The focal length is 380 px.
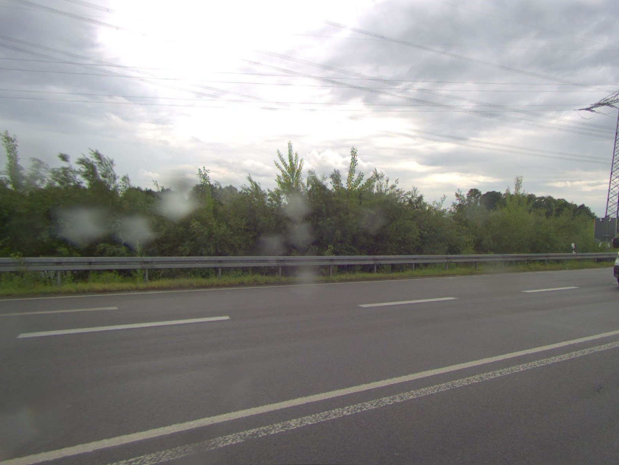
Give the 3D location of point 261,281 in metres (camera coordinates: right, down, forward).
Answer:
(-1.46, 1.44, 11.59)

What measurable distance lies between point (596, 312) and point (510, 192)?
20004 mm

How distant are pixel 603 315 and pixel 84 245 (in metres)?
15.1

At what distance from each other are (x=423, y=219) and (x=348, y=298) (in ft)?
47.7

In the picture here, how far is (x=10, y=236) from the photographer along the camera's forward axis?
45.9ft

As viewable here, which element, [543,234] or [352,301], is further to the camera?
[543,234]

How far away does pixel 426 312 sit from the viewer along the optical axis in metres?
7.32

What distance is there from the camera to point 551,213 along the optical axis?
98.3 ft

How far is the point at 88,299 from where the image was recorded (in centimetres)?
824

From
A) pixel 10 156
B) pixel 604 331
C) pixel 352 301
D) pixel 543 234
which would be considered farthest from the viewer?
pixel 543 234

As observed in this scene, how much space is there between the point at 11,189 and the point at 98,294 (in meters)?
6.78

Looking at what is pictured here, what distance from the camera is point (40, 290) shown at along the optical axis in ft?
29.1

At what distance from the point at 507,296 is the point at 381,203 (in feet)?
34.6

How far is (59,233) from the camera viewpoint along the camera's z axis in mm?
12641

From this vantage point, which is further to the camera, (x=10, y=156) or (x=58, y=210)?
(x=10, y=156)

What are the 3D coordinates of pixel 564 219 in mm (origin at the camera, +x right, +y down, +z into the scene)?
(19175, -954, 28336)

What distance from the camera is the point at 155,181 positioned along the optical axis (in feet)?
55.7

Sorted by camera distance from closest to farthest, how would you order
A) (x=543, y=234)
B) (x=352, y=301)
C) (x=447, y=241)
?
(x=352, y=301) → (x=447, y=241) → (x=543, y=234)

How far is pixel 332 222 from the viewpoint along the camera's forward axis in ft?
62.7

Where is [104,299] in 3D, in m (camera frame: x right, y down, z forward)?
(-4.37, 1.36, 8.20)

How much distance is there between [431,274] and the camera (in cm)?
1449

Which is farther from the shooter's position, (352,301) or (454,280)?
(454,280)

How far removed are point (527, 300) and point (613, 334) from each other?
3.14m
